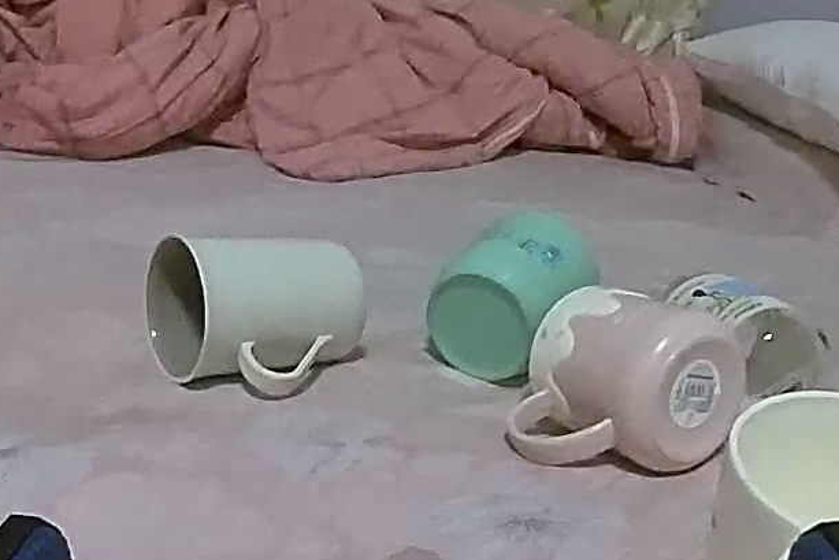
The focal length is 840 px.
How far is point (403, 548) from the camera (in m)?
0.323
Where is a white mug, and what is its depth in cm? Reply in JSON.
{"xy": [251, 311], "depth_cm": 44.4}
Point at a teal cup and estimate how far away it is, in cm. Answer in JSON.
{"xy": [512, 295], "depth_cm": 48.3}
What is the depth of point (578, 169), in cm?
119.1
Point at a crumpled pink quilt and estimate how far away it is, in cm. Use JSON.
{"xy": [181, 65], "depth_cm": 104.2}
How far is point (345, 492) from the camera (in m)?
0.362
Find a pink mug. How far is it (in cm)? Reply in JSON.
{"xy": [639, 378], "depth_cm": 38.5}
